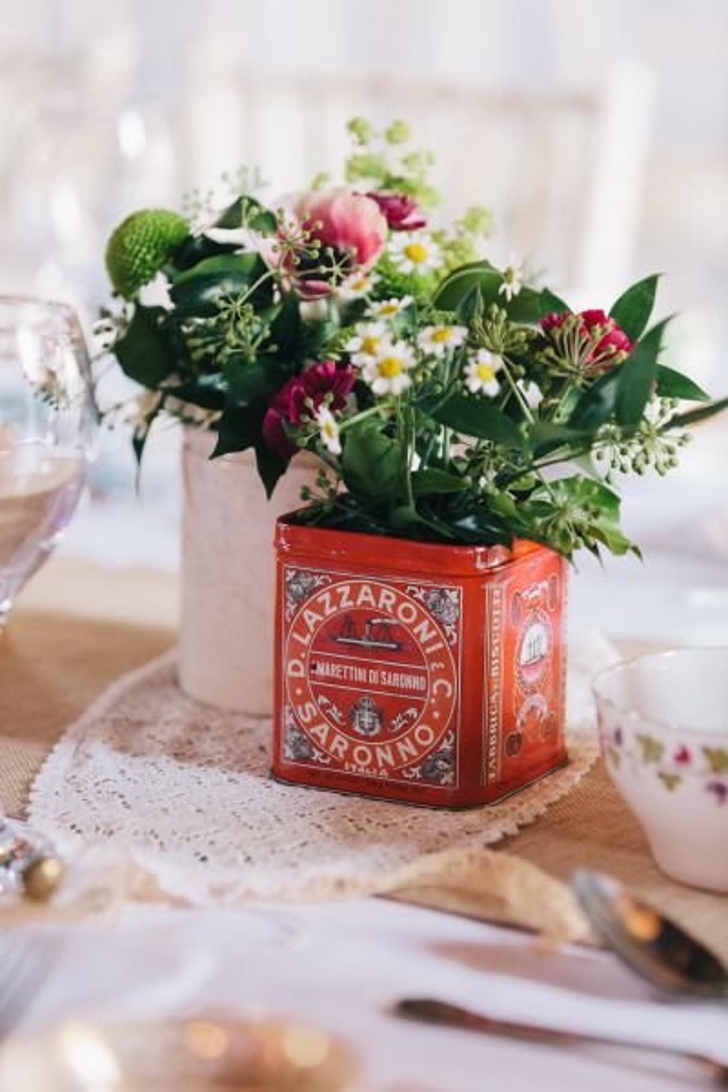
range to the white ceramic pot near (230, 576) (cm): 106.9
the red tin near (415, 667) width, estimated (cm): 10.1
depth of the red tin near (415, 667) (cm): 93.6
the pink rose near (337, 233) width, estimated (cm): 4.0
